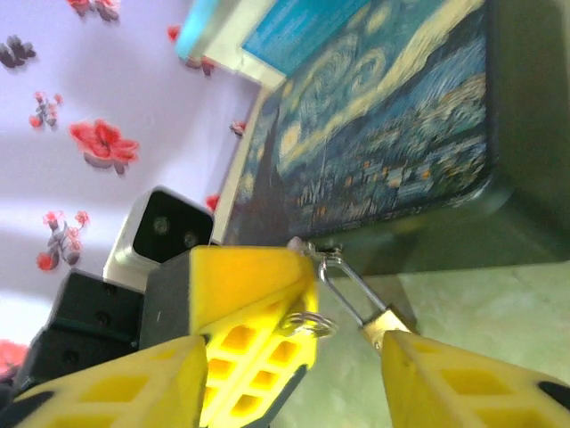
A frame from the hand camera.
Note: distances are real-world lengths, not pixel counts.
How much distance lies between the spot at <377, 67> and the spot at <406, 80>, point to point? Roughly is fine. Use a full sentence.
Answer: Taking depth into account, the spot at <377, 67> and the spot at <406, 80> are 0.04 meters apart.
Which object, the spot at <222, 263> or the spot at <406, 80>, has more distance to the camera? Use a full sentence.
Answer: As for the spot at <222, 263> and the spot at <406, 80>, the farther away is the spot at <406, 80>.
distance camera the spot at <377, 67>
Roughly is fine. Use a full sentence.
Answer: The spot at <377, 67> sits 0.21 meters from the camera.
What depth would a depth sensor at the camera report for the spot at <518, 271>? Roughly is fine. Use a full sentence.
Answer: The spot at <518, 271> appears at a camera distance of 0.18 meters.
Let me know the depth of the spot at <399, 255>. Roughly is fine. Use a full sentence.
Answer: The z-distance from the camera to the spot at <399, 255> is 0.20 meters.
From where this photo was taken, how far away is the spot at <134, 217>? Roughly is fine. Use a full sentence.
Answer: Relative to the camera, the spot at <134, 217> sits at a depth of 0.18 meters.
